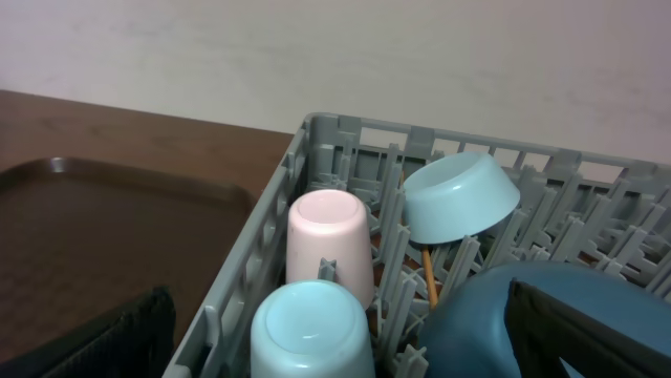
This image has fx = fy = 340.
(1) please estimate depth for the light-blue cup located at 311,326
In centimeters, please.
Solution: approximately 16.2 cm
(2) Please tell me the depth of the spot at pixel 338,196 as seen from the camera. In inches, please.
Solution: approximately 10.3 in
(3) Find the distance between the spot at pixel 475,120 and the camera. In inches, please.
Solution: approximately 22.3 in
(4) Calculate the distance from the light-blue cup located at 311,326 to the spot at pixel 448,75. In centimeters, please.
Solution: approximately 49.0 cm
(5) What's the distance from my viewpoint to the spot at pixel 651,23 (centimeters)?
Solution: approximately 47.5 cm
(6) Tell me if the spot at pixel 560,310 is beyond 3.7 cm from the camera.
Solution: yes
